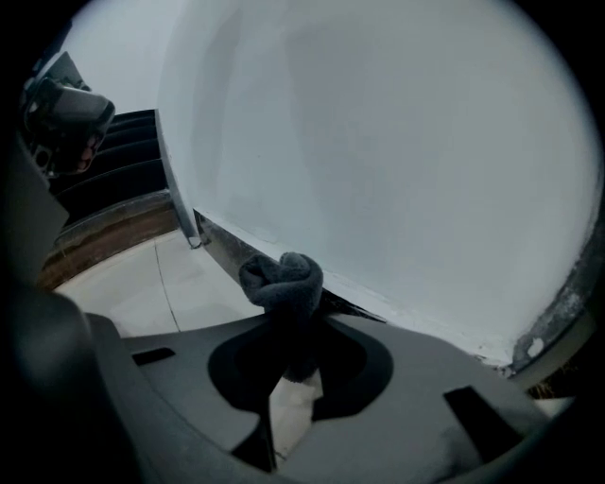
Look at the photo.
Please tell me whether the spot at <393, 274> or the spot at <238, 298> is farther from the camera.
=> spot at <238, 298>
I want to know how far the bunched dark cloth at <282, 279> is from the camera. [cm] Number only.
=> 9.6
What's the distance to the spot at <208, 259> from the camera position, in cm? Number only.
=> 31.1
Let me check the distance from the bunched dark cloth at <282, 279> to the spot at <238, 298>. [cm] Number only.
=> 17.5
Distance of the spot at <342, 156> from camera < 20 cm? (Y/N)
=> Y
